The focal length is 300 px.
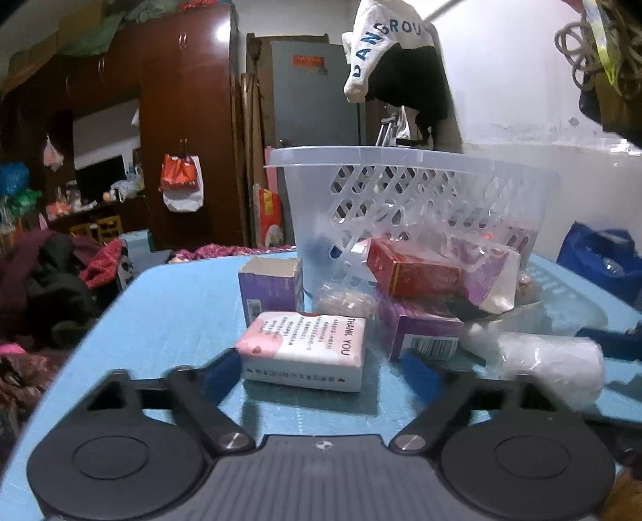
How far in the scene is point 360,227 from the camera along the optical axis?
23.0 centimetres

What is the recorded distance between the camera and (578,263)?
1.640 ft

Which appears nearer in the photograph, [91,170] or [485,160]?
[485,160]

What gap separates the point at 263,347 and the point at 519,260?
161mm

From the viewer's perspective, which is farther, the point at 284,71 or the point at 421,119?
the point at 284,71

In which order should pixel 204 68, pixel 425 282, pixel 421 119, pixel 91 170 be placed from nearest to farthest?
pixel 425 282 → pixel 421 119 → pixel 204 68 → pixel 91 170

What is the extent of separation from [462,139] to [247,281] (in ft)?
4.11

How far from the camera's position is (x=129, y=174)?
217.3 centimetres

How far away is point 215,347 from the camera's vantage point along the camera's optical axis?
202 mm

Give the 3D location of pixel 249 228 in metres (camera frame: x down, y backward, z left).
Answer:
(-0.479, -2.454, 0.610)

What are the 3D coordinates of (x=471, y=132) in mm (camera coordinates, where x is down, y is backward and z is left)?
(-621, -996, -611)

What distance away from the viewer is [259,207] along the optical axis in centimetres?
241.8

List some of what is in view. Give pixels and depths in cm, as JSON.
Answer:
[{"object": "white slotted basket", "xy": [401, 188], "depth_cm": 22.1}, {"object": "blue table", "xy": [168, 305], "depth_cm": 26.3}, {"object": "pink-and-white box", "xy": [304, 347], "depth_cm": 14.1}, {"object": "purple box", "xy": [269, 287], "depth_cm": 19.9}, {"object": "red box", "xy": [413, 273], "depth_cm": 17.9}, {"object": "purple carton", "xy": [487, 273], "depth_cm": 16.5}]

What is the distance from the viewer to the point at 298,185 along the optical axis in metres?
0.22

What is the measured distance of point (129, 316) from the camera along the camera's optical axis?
0.24 meters

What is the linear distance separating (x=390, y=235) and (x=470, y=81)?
3.845 feet

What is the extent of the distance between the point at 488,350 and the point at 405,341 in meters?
0.06

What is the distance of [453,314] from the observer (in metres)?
0.18
